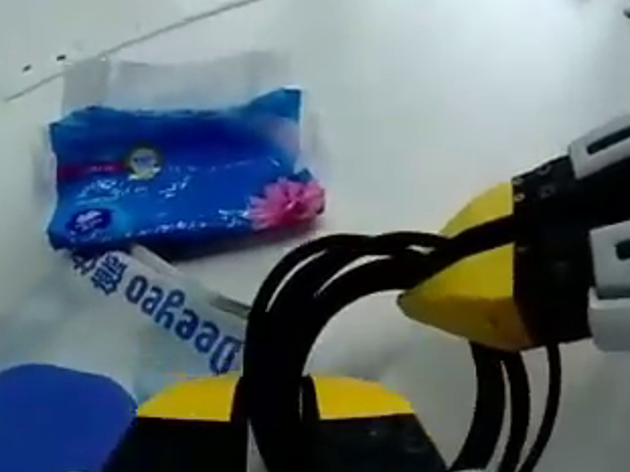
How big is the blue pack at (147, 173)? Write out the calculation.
Physical size ≈ 12.3 cm
Endpoints: (57, 182), (297, 160)
Size in pixels = √((297 − 57)² + (182 − 160)²) = 241 px
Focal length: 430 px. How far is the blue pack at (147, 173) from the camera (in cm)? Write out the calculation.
Depth = focal length × physical size ÷ size in pixels = 430 × 12.3 ÷ 241 = 21.9 cm
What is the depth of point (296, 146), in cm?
21.4
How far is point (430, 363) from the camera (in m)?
0.158
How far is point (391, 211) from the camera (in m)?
0.215
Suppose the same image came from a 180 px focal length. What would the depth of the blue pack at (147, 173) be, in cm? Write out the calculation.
Depth = focal length × physical size ÷ size in pixels = 180 × 12.3 ÷ 241 = 9.2 cm
